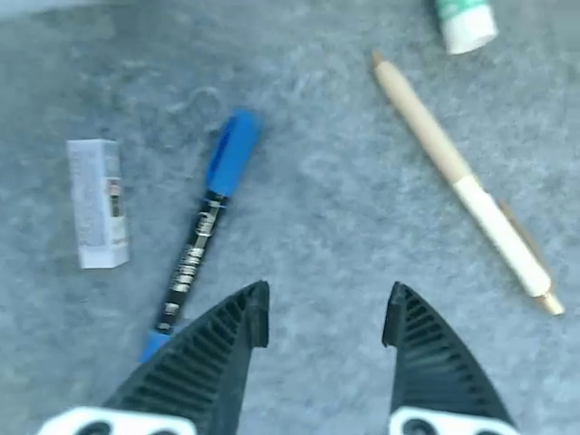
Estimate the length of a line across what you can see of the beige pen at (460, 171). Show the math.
True size ≈ 14.8 cm
Edges: (374, 53), (562, 312)
Size in the image = √((562 − 374)² + (312 − 53)²) = 320 px
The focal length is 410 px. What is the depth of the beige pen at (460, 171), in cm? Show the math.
Distance = focal length × true size / size in the image = 410 × 14.8 / 320 = 19.0 cm
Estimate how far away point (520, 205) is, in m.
0.193
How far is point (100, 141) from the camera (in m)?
0.186
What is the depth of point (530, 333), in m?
0.197
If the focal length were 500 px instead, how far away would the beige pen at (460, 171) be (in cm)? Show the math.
Distance = focal length × true size / size in the image = 500 × 14.8 / 320 = 23.1 cm
